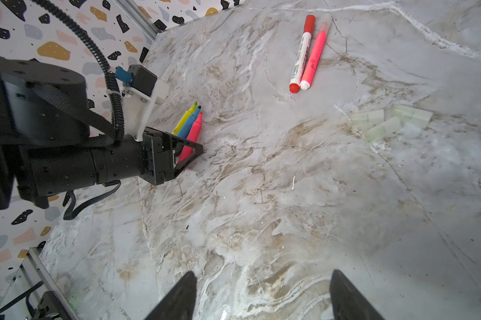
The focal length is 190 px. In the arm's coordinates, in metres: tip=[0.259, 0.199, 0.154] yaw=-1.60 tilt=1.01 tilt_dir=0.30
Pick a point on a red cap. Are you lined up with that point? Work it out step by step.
Red cap: pixel (310, 19)
Where the gripper would land if it went straight down: (320, 275)
Error right in the picture: about 0.038 m (measured parallel to the ground, though from here the point appears left of the landing spot)
Error up in the picture: about 0.369 m
Picture right, in the arm's axes = (cos(yaw), sin(yaw)) = (cos(-1.60), sin(-1.60)) = (-0.029, -1.000)
Picture up, in the arm's axes = (-sin(yaw), cos(yaw)) = (1.000, -0.029)
Move = error right * picture right + error up * picture up = 0.038 * (-0.029, -1.000) + 0.369 * (1.000, -0.029) = (0.368, -0.049) m
Target = tip + move = (0.259, 0.199) + (0.368, -0.049) = (0.627, 0.150) m
Length of the move = sqrt(0.368^2 + (-0.049)^2) = 0.371 m
Lined up (within 0.02 m)? 0.371 >= 0.02, so no
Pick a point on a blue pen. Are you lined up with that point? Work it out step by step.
Blue pen: pixel (193, 118)
Where the gripper would land if it went straight down: (320, 275)
Error right in the picture: about -0.211 m
Error up in the picture: about 0.262 m
Picture right, in the arm's axes = (cos(yaw), sin(yaw)) = (cos(-1.60), sin(-1.60)) = (-0.029, -1.000)
Picture up, in the arm's axes = (-sin(yaw), cos(yaw)) = (1.000, -0.029)
Move = error right * picture right + error up * picture up = -0.211 * (-0.029, -1.000) + 0.262 * (1.000, -0.029) = (0.268, 0.203) m
Target = tip + move = (0.259, 0.199) + (0.268, 0.203) = (0.527, 0.402) m
Length of the move = sqrt(0.268^2 + 0.203^2) = 0.336 m
Lined up (within 0.02 m)? 0.336 >= 0.02, so no
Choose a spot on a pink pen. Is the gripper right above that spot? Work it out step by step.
Pink pen: pixel (327, 19)
Where the gripper would land if it went straight down: (320, 275)
Error right in the picture: about 0.065 m
Error up in the picture: about 0.371 m
Picture right, in the arm's axes = (cos(yaw), sin(yaw)) = (cos(-1.60), sin(-1.60)) = (-0.029, -1.000)
Picture up, in the arm's axes = (-sin(yaw), cos(yaw)) = (1.000, -0.029)
Move = error right * picture right + error up * picture up = 0.065 * (-0.029, -1.000) + 0.371 * (1.000, -0.029) = (0.369, -0.076) m
Target = tip + move = (0.259, 0.199) + (0.369, -0.076) = (0.628, 0.123) m
Length of the move = sqrt(0.369^2 + (-0.076)^2) = 0.377 m
Lined up (within 0.02 m)? 0.377 >= 0.02, so no
